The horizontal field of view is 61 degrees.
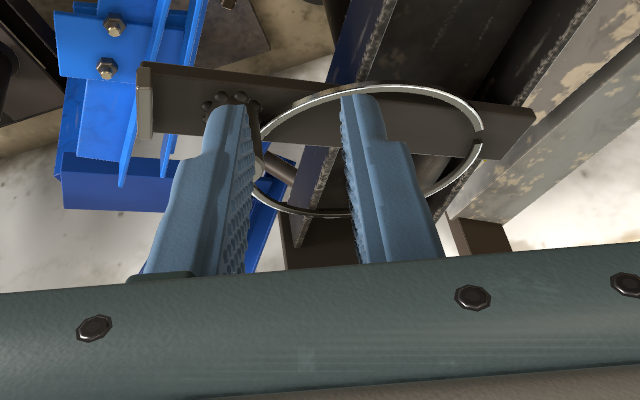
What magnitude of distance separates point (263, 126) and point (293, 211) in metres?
0.085

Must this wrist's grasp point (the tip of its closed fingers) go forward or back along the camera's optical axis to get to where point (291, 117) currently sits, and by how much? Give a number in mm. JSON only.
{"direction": "forward", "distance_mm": 77}

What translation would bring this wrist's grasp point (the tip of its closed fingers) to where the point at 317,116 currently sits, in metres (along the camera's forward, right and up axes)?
(0.079, 0.006, 0.016)

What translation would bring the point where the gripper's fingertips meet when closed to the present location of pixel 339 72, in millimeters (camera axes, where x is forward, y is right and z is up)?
(99, 16, 40)

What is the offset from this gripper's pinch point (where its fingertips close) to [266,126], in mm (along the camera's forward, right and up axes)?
(72, -16, 11)

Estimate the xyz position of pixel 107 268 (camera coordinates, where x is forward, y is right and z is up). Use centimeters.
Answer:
(83.5, -32.7, -10.5)

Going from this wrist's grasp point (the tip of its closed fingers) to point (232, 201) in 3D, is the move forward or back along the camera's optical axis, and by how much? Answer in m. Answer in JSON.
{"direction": "back", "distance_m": 0.043}

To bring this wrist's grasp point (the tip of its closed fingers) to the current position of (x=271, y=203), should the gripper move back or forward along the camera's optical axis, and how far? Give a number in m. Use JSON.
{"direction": "forward", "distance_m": 0.135}

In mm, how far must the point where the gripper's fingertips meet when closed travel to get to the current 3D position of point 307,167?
157

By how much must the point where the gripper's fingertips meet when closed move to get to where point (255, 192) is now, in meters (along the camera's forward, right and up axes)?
(0.122, -0.027, -0.017)

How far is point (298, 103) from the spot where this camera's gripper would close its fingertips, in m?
0.065

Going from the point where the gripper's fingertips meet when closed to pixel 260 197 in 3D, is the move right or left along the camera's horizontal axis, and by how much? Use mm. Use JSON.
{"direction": "left", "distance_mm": 25}

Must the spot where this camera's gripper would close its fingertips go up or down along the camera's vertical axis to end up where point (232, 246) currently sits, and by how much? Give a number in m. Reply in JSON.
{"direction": "down", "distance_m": 0.031}

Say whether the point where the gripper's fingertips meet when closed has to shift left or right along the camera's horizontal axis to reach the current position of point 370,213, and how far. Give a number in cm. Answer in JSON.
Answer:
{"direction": "right", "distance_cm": 1.7}

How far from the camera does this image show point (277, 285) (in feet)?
0.250

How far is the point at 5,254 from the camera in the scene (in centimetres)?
90.4

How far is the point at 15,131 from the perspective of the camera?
989 mm

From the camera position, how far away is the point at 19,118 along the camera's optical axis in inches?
32.68
